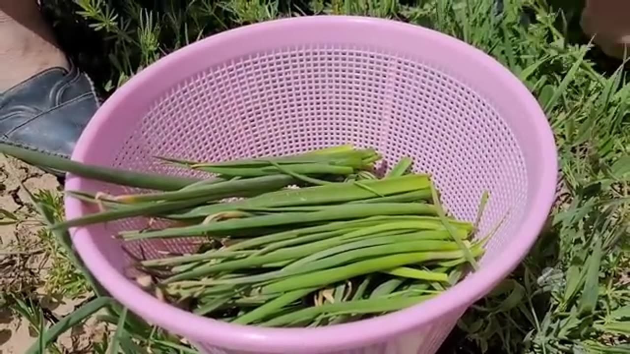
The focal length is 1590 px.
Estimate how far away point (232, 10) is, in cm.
160.3
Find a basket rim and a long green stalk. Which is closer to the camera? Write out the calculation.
Basket rim: pixel (348, 329), depth ≈ 108.3 cm
Long green stalk: pixel (287, 221), depth ≈ 122.1 cm
Depths: 108.3 < 122.1
Closer: basket rim
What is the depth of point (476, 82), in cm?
127.2
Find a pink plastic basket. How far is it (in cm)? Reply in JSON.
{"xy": [330, 111], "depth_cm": 136.7}
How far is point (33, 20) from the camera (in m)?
1.588
